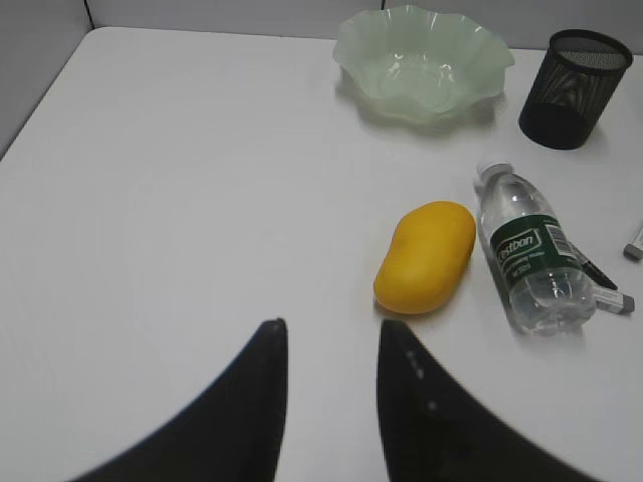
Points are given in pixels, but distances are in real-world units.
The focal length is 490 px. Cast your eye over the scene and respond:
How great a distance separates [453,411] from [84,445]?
1.060ft

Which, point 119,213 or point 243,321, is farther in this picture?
point 119,213

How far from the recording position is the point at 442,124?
0.57 meters

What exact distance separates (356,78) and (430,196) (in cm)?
16.6

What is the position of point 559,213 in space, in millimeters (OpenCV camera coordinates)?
(234, -9, 490)

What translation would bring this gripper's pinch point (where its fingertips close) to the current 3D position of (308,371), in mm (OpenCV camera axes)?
(-12, 75, 247)

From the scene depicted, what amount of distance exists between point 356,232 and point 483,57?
30.6 cm

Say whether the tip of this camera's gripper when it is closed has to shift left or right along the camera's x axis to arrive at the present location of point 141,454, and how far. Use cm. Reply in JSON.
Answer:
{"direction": "left", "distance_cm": 2.7}

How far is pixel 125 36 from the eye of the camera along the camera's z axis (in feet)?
2.15

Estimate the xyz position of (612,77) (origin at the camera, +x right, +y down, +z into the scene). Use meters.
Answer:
(0.284, -0.142, 0.487)

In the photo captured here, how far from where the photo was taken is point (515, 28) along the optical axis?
0.69 metres

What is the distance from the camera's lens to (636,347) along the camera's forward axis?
39.6 cm

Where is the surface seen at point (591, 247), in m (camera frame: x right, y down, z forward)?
(0.250, 0.023, 0.463)

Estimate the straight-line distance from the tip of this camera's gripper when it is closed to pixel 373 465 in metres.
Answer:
0.24

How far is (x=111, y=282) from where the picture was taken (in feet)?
1.33

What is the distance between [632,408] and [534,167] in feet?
0.85

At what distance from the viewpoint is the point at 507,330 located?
1.311 ft

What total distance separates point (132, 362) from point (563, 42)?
517 mm

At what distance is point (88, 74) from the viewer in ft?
1.95

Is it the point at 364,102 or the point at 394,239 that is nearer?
the point at 394,239

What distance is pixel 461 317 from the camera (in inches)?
15.94

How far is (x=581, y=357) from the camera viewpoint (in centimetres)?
38.8

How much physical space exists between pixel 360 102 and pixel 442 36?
0.15 meters

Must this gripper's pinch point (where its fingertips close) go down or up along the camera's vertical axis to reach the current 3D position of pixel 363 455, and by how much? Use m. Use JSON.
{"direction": "down", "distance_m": 0.119}

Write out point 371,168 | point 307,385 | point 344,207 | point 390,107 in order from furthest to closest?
point 390,107 → point 371,168 → point 344,207 → point 307,385

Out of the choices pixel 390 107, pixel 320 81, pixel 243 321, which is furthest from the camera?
pixel 320 81
